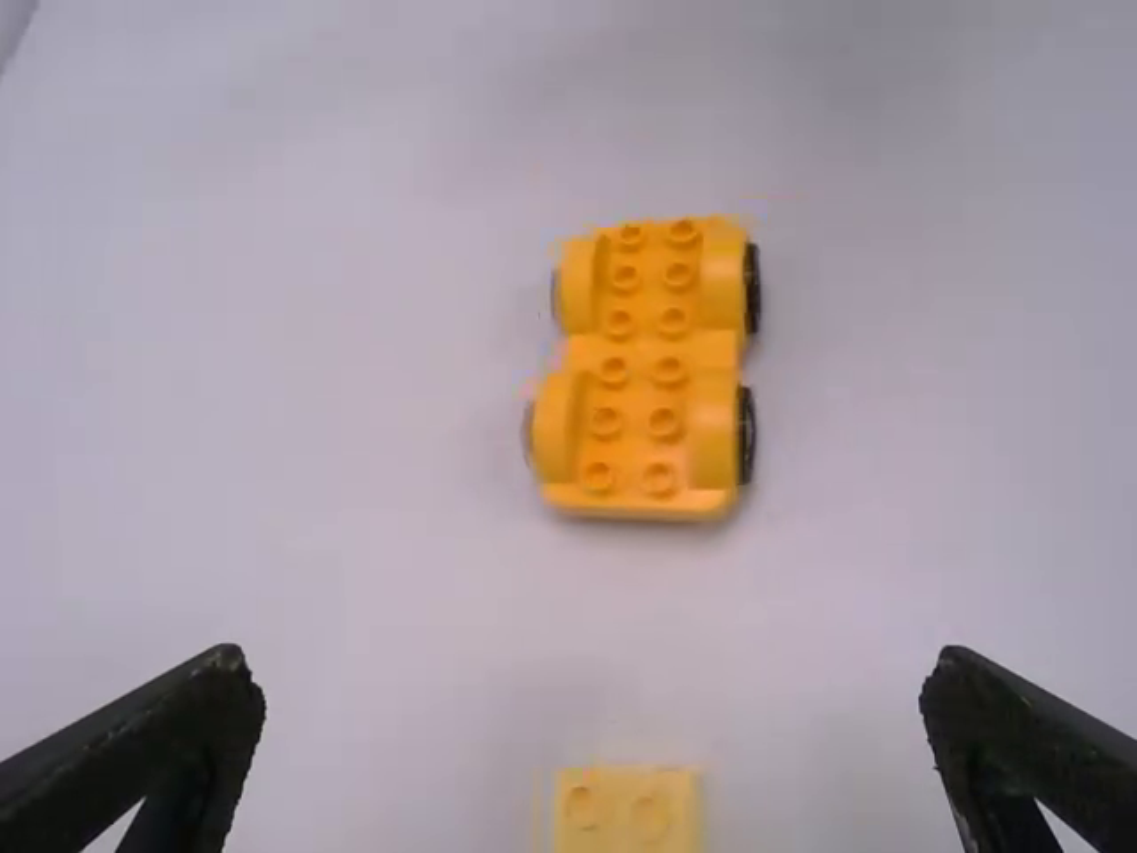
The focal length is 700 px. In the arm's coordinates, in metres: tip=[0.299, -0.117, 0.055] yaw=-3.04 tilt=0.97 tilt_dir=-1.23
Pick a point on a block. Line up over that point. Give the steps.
Block: at (626, 813)
Going straight down, the gripper lands at: (711, 731)
Offset right in the picture ≈ -0.017 m
Offset up in the picture ≈ -0.017 m
Picture right, in the arm's axes = (cos(yaw), sin(yaw)) = (cos(-3.04), sin(-3.04)) = (-0.995, -0.101)
Picture up, in the arm's axes = (-sin(yaw), cos(yaw)) = (0.101, -0.995)
Move = offset right × picture right + offset up × picture up = -0.017 × (-0.995, -0.101) + (-0.017) × (0.101, -0.995) = (0.015, 0.019) m
New position = tip + move = (0.299, -0.117) + (0.015, 0.019) = (0.314, -0.098) m
Length of the move = √(0.015² + 0.019²) = 0.024 m
Lined up before the move (within 0.02 m)? 0.024 ≥ 0.02, so no
